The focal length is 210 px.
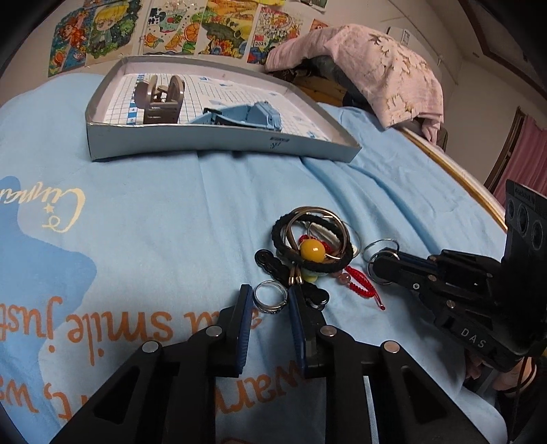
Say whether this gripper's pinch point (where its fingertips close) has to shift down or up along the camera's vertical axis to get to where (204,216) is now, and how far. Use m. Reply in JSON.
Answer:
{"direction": "up", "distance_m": 0.049}

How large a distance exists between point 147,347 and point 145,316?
0.02 metres

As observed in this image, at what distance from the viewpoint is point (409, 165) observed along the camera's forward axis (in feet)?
0.97

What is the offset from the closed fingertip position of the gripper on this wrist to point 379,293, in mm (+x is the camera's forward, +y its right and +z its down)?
(7, 80, 6)

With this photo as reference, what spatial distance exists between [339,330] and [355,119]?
0.47m

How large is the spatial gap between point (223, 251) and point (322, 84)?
86.8 centimetres

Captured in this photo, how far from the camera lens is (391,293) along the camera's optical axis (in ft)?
0.45

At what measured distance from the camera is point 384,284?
0.14 m

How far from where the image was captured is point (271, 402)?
0.244ft

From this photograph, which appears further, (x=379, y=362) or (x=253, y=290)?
(x=253, y=290)

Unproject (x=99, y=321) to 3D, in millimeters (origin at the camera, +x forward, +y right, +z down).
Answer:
(68, -79, 39)

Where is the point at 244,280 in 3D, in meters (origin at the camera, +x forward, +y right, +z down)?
(0.113, -0.014, 0.023)

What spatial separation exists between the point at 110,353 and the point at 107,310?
2.0 centimetres

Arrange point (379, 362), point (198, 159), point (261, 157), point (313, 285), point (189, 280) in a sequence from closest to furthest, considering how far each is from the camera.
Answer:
point (379, 362) → point (189, 280) → point (313, 285) → point (198, 159) → point (261, 157)

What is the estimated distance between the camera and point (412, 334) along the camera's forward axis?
0.12 m

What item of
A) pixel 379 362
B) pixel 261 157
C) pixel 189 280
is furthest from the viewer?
pixel 261 157

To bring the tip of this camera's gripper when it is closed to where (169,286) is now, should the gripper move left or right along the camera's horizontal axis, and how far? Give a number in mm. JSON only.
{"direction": "left", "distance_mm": 49}

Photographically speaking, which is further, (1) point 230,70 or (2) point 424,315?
(1) point 230,70

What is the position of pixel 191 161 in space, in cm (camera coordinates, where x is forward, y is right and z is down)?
(16.7, -6.9, -6.8)

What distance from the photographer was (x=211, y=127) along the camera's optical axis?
0.502ft

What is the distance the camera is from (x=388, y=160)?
30.1cm

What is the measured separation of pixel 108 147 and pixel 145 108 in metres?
0.04

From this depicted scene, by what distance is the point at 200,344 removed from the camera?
2.66 inches

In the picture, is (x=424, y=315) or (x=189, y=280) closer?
(x=189, y=280)

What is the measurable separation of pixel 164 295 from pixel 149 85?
15.0cm

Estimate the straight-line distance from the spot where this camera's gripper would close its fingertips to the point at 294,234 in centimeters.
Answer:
4.5

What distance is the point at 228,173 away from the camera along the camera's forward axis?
175 millimetres
